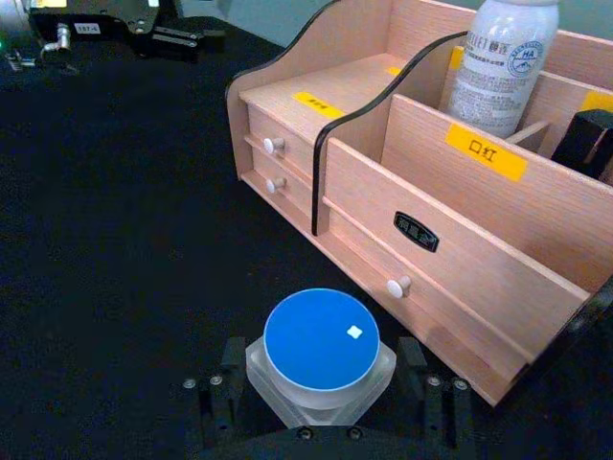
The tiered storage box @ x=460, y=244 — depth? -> That's 18.7 cm.
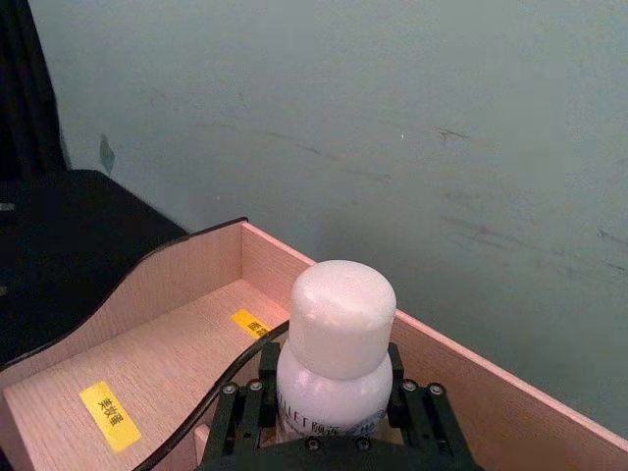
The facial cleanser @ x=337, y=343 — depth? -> That's 11.5 cm.
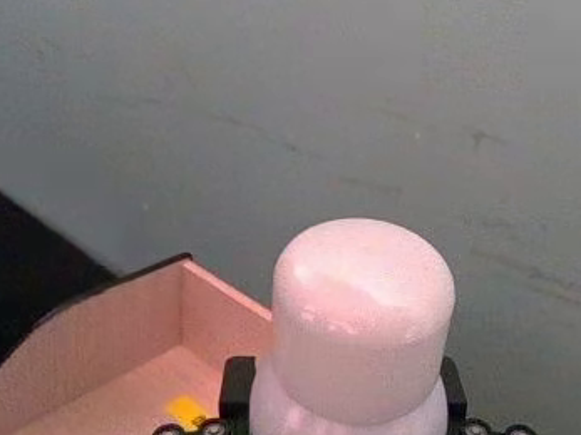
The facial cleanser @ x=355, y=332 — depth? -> That's 11.3 cm.
